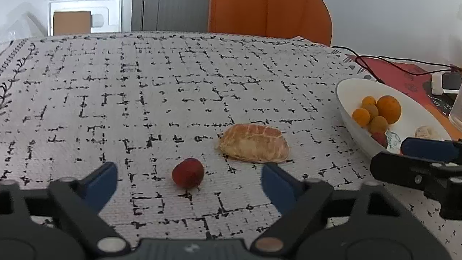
Could you check if the white plate seen at [351, 91] is to the left or right of the red fruit seen at [189, 173] in this image?
right
So to get the red fruit seen at [189, 173] to the white plate seen at [351, 91], are we moving it closer to the camera or farther from the camera?
farther
The white plate seen at [351, 91] is the goal: which vertical direction on screen gets the red fruit seen at [189, 173] there?
up
